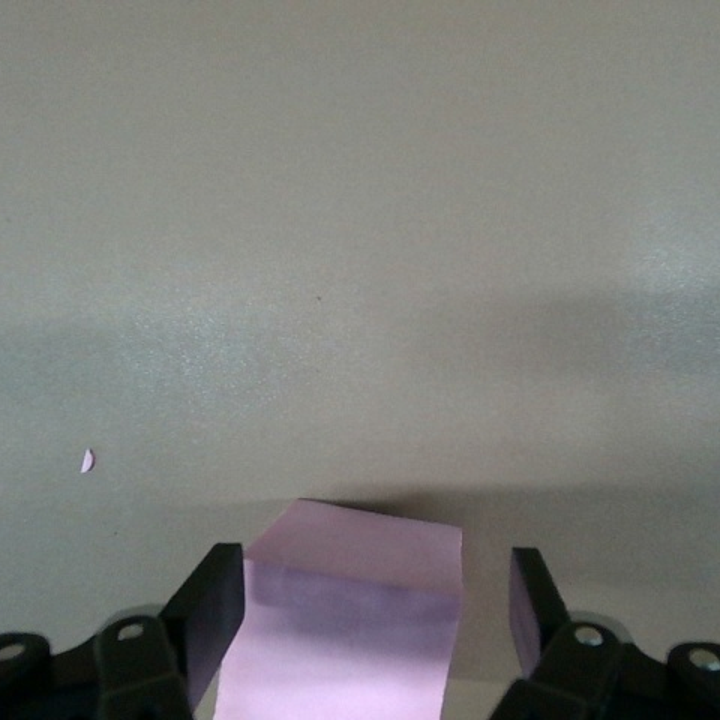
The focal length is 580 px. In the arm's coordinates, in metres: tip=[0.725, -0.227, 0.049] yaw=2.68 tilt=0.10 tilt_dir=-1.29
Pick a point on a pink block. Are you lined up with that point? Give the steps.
Pink block: pixel (350, 617)
Where the gripper would land: (376, 586)
Gap right in the picture ≈ -0.007 m
Gap up in the picture ≈ -0.004 m
Picture right, in the arm's axes = (cos(yaw), sin(yaw)) = (cos(2.68), sin(2.68)) = (-0.895, 0.445)
Picture up, in the arm's axes = (-sin(yaw), cos(yaw)) = (-0.445, -0.895)
Move = gap right * picture right + gap up * picture up = -0.007 * (-0.895, 0.445) + (-0.004) * (-0.445, -0.895) = (0.008, 0.000) m
Target = tip + move = (0.725, -0.227) + (0.008, 0.000) = (0.733, -0.227) m
Length of the move = sqrt(0.008^2 + 0.000^2) = 0.008 m
Lined up (within 0.02 m)? 0.008 < 0.02, so yes
